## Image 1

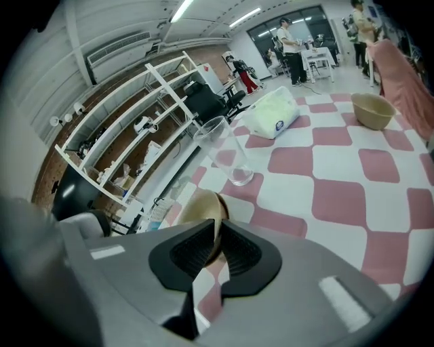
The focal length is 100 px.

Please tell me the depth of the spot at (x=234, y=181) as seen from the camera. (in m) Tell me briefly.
It's 0.20 m away.
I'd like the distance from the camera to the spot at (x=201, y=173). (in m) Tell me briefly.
The depth is 0.32 m.
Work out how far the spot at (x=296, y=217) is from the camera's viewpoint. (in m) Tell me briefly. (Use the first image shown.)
0.12 m from the camera.
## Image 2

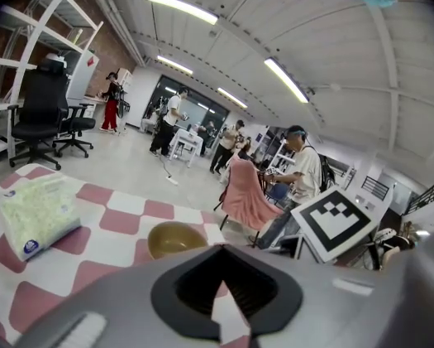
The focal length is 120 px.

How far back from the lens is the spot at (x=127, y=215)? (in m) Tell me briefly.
0.24 m, roughly.
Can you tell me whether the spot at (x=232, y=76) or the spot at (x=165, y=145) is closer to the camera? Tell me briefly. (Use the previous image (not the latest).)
The spot at (x=165, y=145) is closest.
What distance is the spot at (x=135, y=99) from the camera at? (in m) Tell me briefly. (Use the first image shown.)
1.55 m or so.
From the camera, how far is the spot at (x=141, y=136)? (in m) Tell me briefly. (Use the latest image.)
The depth is 3.66 m.
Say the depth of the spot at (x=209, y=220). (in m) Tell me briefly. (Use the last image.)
0.38 m, roughly.
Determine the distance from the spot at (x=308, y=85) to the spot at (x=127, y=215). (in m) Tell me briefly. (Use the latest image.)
Straight line: 3.32 m.
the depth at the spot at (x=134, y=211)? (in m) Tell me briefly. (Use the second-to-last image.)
The depth is 1.78 m.
